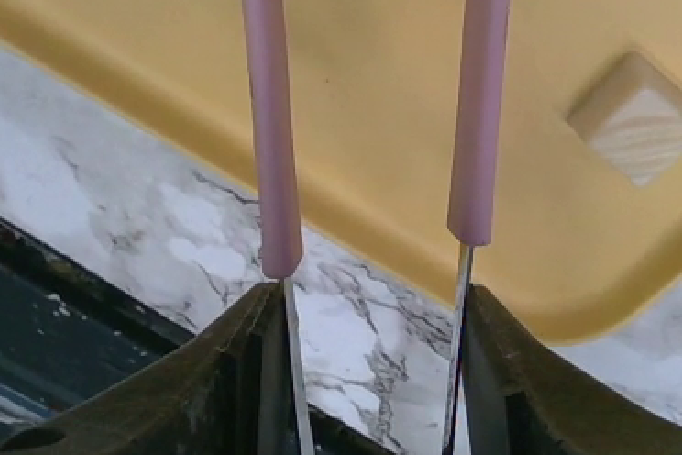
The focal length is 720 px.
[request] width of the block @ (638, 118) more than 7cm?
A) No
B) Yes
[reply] A
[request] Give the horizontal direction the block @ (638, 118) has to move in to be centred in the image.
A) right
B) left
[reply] B
